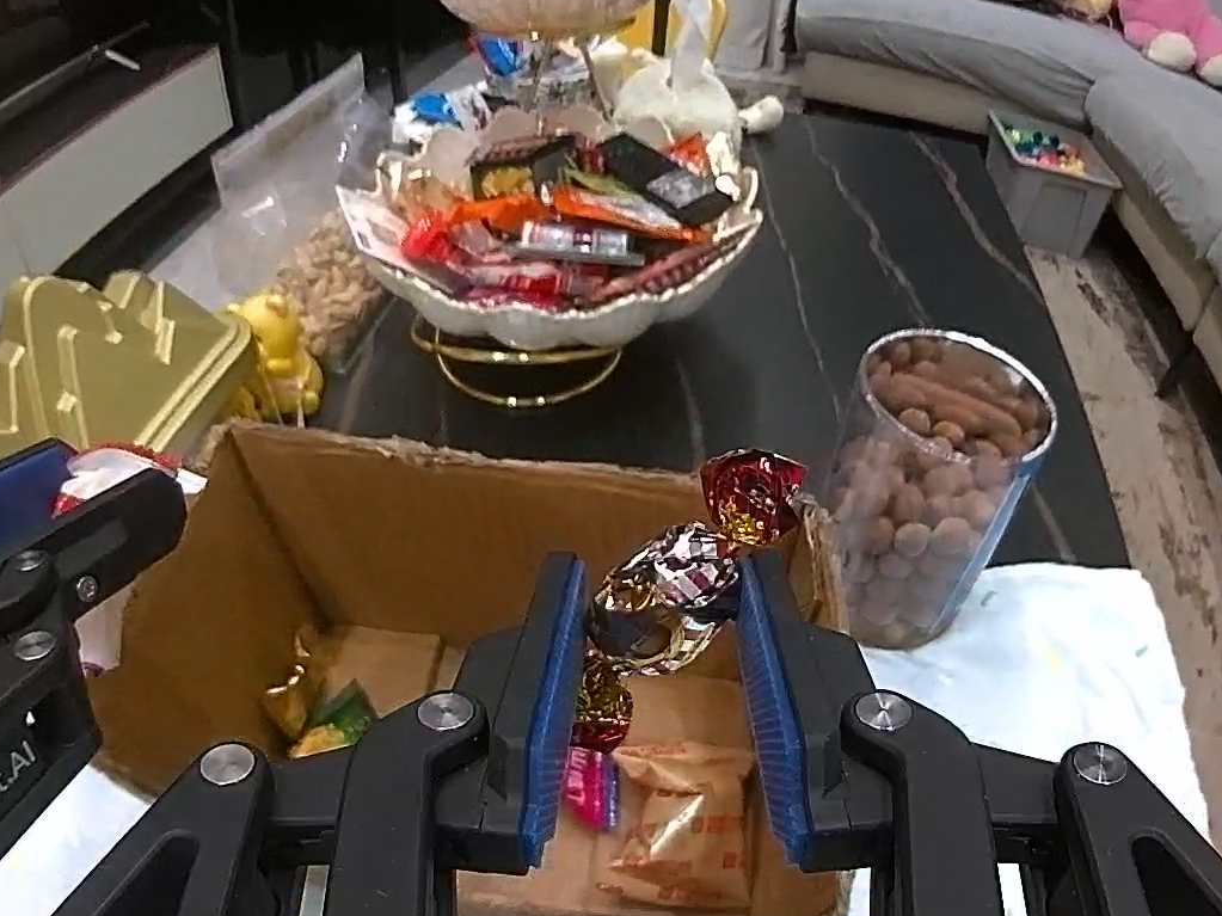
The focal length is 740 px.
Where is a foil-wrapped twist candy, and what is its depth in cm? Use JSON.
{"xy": [659, 609], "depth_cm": 11.0}
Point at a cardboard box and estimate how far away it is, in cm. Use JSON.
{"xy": [413, 551], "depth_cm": 28.9}
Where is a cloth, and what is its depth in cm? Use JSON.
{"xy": [1051, 658], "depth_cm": 34.7}
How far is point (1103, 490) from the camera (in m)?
0.456
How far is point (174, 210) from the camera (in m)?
1.376
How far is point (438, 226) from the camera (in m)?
0.447
